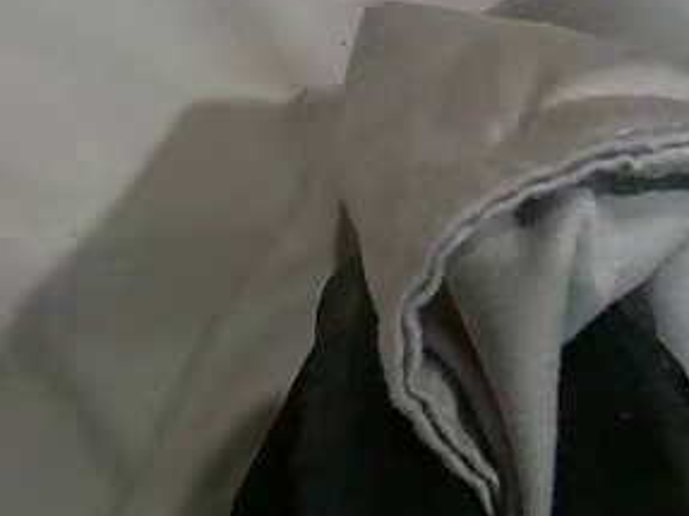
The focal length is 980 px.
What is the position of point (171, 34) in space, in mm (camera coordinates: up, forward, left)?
(31, 134, 24)

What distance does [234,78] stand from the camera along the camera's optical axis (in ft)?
0.447

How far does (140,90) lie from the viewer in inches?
5.08

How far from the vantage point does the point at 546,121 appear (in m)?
0.071

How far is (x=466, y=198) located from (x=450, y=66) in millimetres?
21

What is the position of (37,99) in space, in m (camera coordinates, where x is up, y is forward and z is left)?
(0.020, 0.121, 0.038)

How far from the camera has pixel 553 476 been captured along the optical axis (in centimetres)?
6.2

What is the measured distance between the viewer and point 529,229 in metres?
0.065

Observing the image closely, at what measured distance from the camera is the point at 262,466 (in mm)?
65

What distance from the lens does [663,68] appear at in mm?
76

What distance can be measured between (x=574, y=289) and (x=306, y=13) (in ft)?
0.288

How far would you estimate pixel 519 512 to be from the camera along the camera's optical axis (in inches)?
2.43

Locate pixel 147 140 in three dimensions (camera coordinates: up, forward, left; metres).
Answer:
(0.015, 0.126, 0.025)

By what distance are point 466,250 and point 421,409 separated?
11 millimetres

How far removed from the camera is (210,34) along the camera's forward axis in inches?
5.36
